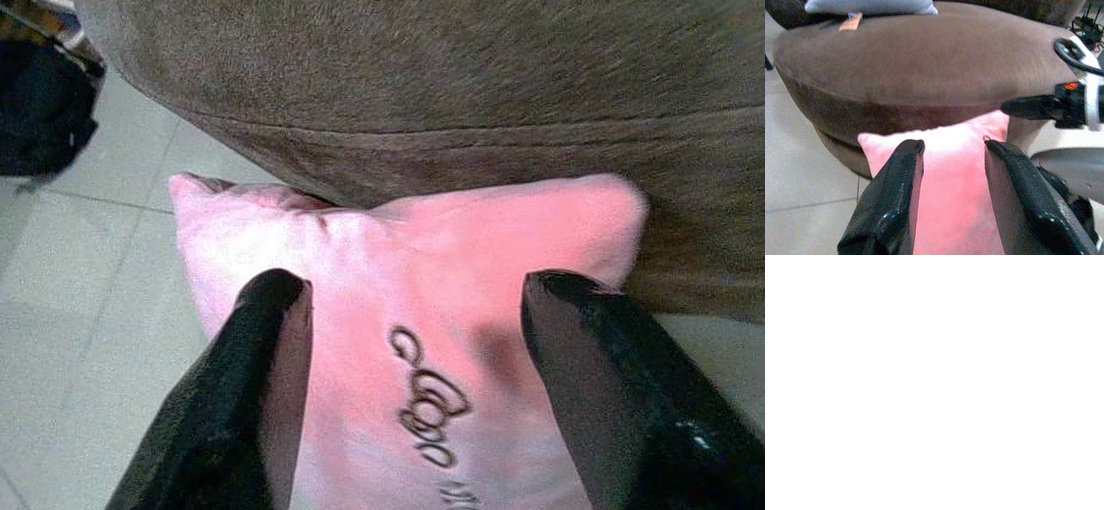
Prompt: Please tell me whether the pillow located at (950, 197) or the spot at (865, 17) is farther from the camera. Reply in plain English.
Response: Probably the spot at (865, 17).

Prompt: Tell me the distance from the viewpoint to the spot at (1015, 61). Reply in plain English.
Response: Maybe 43 cm.

Prompt: Is the gap between the camera and the spot at (962, 42) smaller than 60 cm? Answer yes or no.
Response: Yes

Prompt: Estimate the camera's range to the spot at (1061, 159). Reply in plain English.
Response: Looks like 35 cm.

Prompt: Is the spot at (929, 18) less than 33 cm from the camera? Answer yes or no.
Response: No

